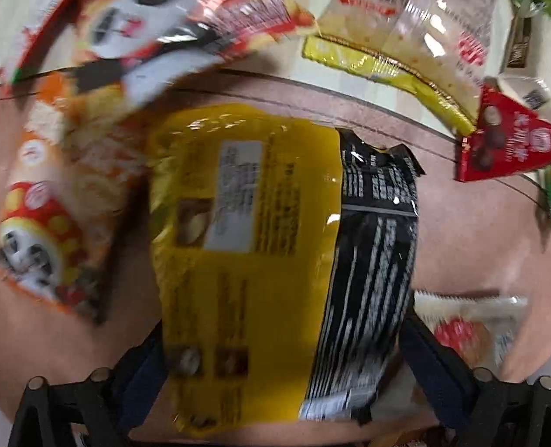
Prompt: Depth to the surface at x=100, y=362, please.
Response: About 0.140 meters.

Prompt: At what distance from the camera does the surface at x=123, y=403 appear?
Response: About 0.058 meters.

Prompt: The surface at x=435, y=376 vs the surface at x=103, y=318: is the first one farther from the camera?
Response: Nope.

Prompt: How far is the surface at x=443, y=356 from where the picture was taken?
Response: About 0.070 meters.

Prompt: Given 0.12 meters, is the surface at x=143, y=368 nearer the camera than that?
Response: Yep.

